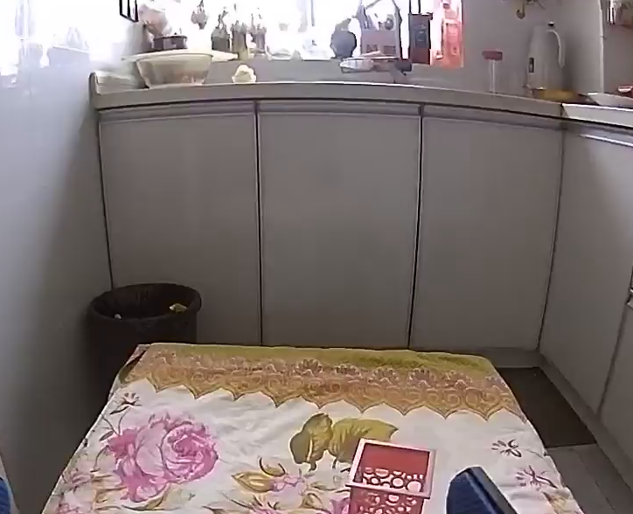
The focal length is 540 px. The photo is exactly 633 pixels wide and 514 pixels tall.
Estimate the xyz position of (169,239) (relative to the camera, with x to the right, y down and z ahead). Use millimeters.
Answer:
(-374, -50, 1346)

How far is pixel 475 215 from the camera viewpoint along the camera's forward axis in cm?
137.2

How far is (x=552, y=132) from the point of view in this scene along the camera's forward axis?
131.7 cm

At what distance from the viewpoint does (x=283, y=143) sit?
4.261 ft

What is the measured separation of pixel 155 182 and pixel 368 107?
559 millimetres

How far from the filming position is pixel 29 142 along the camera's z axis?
89.4 cm

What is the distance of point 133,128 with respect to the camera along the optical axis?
1265 mm

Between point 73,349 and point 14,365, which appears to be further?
point 73,349

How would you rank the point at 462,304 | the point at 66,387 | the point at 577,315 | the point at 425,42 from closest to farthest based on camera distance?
the point at 66,387 < the point at 577,315 < the point at 462,304 < the point at 425,42

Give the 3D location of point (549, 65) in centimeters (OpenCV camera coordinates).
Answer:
(81.8, -67.0, 166.4)

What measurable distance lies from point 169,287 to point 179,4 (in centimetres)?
108.2

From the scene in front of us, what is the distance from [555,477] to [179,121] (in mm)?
1105

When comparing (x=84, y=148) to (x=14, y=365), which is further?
(x=84, y=148)

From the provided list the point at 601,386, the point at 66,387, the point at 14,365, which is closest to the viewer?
the point at 14,365

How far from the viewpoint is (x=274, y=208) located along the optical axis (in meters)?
1.342

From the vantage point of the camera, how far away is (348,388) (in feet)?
2.610

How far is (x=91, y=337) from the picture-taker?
116.9cm

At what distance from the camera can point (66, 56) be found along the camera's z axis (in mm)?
1058

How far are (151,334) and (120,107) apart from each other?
0.581m

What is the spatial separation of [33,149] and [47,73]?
0.179 meters

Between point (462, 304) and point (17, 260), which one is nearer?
point (17, 260)

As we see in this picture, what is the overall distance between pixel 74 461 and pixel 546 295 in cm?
129.6

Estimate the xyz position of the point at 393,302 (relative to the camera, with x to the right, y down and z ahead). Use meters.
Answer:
(0.205, 0.116, 1.430)
